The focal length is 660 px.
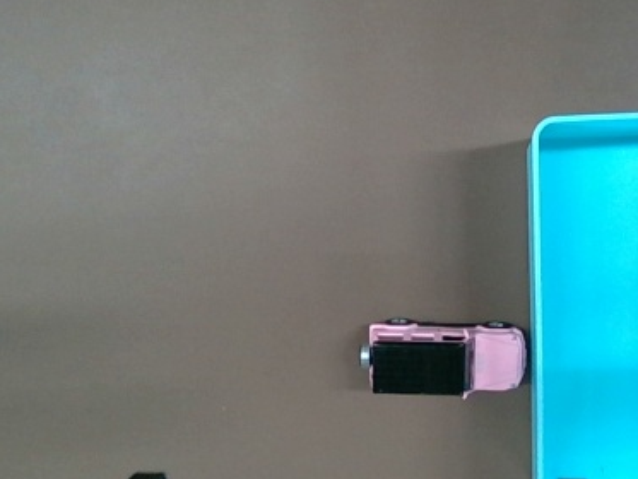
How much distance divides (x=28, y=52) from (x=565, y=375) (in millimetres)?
513

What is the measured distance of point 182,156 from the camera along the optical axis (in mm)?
561

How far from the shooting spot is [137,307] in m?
0.584

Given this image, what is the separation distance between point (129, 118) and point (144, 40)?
0.210 feet

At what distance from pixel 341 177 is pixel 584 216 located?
198 millimetres

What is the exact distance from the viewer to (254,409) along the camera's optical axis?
0.577 meters

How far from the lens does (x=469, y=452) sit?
549mm

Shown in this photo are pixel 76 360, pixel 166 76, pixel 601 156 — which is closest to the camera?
pixel 601 156

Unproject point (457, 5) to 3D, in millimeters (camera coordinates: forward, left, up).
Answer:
(507, -108, 182)

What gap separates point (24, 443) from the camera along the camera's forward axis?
618mm

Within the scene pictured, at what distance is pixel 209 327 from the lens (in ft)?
1.886

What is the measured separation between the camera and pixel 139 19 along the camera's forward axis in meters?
0.553

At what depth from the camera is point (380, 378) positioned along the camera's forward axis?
19.91 inches

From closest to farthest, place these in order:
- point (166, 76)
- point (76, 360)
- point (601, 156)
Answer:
point (601, 156)
point (166, 76)
point (76, 360)

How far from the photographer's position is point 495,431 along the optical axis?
54.3cm

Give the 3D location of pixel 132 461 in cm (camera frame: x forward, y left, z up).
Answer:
(60.2, 16.1, -19.4)

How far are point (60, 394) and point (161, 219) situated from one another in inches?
7.13

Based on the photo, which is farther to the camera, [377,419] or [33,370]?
[33,370]

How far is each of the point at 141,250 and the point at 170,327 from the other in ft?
0.227

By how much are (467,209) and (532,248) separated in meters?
0.096

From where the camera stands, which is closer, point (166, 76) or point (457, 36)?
point (457, 36)

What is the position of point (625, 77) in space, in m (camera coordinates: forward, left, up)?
(0.490, -0.238, 0.127)

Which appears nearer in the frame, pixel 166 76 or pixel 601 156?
pixel 601 156
